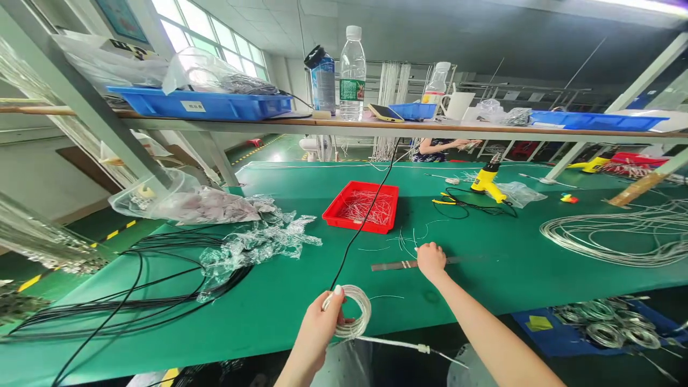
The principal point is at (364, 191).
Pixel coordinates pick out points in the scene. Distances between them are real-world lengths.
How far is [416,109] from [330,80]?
0.878 ft

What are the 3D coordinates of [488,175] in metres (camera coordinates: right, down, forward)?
(0.651, -0.113, 0.908)

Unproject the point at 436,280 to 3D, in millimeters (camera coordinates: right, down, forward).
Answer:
(166, 269, 397)

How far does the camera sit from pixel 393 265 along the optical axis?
0.493 m

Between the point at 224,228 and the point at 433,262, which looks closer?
the point at 433,262

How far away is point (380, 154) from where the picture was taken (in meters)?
2.744

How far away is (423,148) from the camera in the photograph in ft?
5.038

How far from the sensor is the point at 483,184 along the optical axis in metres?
0.938

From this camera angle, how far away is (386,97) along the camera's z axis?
212.7 centimetres

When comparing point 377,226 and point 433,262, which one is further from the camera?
point 377,226

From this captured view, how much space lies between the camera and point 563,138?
2.549 feet

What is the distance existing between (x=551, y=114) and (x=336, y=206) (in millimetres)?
907

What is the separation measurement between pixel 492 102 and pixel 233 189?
1.205 meters

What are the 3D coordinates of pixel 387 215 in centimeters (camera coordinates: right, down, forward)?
(9.1, 12.8, 70.7)

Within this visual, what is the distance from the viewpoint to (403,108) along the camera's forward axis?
54.4 cm

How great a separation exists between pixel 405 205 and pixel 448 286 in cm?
46.2

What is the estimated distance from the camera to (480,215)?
2.466ft

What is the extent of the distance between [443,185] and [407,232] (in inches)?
22.77

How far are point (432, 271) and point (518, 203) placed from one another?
2.540 feet

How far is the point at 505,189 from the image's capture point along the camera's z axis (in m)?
1.013
